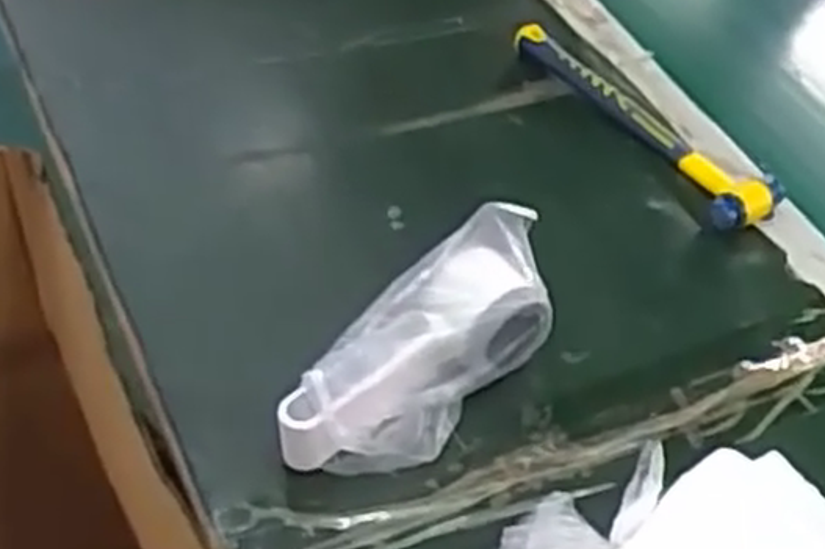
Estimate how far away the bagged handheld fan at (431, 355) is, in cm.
60.6
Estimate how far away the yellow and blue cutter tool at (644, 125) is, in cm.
81.8
